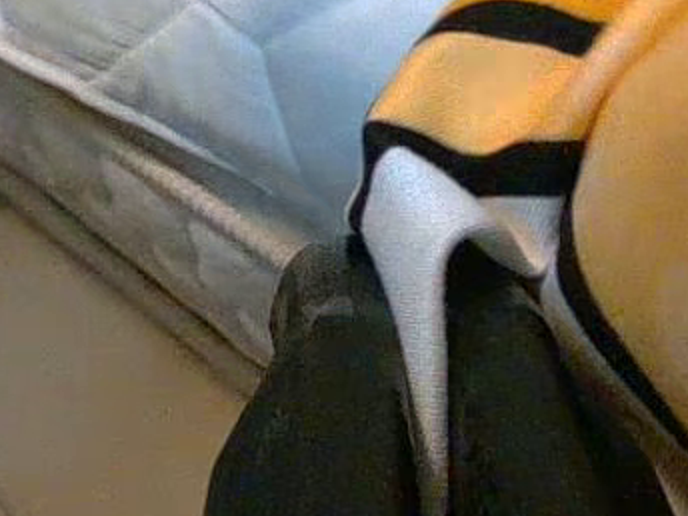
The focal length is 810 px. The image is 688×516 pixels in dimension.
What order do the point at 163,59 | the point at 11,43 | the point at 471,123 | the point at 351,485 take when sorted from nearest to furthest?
the point at 351,485, the point at 471,123, the point at 163,59, the point at 11,43

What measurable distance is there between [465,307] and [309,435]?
19 mm

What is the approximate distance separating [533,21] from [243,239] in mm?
221

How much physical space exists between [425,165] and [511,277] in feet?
0.05

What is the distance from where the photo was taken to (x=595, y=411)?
2.55 inches

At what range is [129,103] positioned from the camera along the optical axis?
299 millimetres

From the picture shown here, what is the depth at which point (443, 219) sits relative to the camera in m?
0.07

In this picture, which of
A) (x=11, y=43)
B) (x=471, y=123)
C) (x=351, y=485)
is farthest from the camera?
(x=11, y=43)

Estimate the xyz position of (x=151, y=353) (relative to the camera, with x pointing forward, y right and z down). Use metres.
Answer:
(0.880, -0.208, 0.102)

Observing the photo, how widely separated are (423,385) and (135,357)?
85.2cm

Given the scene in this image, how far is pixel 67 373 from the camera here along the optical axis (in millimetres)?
891

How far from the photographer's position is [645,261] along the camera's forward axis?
0.07m

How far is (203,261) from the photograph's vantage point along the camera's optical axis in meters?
0.36

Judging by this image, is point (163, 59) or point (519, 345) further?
point (163, 59)

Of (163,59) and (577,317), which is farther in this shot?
(163,59)

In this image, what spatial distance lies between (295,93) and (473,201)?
0.17 metres

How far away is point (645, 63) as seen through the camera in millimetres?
75

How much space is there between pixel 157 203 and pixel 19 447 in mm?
625

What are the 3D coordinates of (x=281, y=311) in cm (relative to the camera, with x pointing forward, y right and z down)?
(8.0, -0.6, 0.5)

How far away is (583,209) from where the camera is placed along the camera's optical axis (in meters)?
0.08

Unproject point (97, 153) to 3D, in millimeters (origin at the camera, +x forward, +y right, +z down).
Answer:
(387, -119, -50)

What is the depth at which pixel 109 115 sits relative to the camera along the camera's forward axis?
0.32m

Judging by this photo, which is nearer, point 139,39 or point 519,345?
point 519,345
